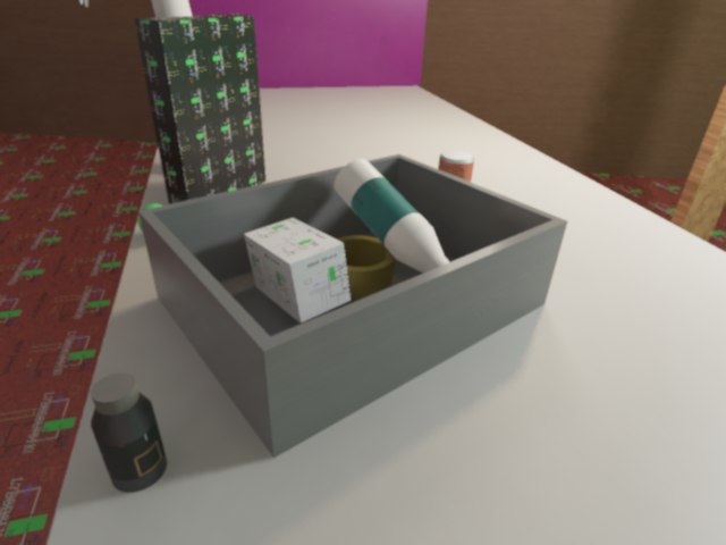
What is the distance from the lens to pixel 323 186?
69.1cm

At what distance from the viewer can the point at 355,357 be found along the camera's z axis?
0.428m

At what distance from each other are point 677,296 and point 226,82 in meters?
0.762

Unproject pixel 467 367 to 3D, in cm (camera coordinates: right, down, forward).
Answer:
(11.4, 10.3, 52.6)

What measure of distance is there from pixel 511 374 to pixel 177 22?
26.00 inches

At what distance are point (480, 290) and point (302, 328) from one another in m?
0.220

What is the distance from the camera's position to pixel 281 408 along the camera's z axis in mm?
396

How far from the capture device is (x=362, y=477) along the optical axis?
0.405 meters

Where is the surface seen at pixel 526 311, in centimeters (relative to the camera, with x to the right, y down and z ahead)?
(20.6, 4.9, 60.9)

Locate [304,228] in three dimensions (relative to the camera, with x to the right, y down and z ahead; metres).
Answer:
(-0.072, -0.054, 0.601)

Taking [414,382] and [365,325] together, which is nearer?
[365,325]

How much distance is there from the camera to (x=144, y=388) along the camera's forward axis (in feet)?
1.583

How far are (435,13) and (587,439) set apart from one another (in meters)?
2.656

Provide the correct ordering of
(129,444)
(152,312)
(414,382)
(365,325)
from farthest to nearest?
(152,312), (414,382), (365,325), (129,444)

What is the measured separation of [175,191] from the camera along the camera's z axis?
0.821 metres

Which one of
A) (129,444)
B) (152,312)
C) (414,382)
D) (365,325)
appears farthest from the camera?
(152,312)

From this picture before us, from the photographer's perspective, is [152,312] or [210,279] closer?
[210,279]

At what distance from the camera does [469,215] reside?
677mm

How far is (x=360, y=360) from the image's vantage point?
17.12 inches

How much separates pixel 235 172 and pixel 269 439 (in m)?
0.601

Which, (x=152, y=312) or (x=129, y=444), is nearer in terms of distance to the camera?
(x=129, y=444)

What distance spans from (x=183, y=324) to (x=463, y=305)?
31.0 cm

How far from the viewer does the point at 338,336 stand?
0.402 metres
